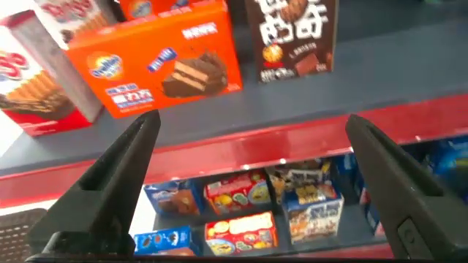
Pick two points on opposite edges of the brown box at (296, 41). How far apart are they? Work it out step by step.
Physical size ≈ 8.5 cm
Edge pixels: (253, 41), (334, 41)
Size in pixels = 334 - 253 = 81 px
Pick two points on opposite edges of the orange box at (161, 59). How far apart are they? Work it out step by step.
Physical size ≈ 16.7 cm
Edge pixels: (84, 78), (233, 43)
Size in pixels = sqrt((233 - 84)^2 + (78 - 43)^2) = 153 px
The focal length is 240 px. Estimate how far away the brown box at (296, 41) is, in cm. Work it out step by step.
Distance from the camera = focal length * physical size / size in pixels = 240 * 8.5 / 81 = 25.2 cm
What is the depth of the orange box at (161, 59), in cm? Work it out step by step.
Distance from the camera = focal length * physical size / size in pixels = 240 * 16.7 / 153 = 26.2 cm
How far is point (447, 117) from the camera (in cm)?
22.2
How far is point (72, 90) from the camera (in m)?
0.274
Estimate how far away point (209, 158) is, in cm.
25.0
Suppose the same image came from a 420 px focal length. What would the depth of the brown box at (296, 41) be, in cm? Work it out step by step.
Distance from the camera = focal length * physical size / size in pixels = 420 * 8.5 / 81 = 44.1 cm
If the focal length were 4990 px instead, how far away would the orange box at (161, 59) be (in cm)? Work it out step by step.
Distance from the camera = focal length * physical size / size in pixels = 4990 * 16.7 / 153 = 544.7 cm
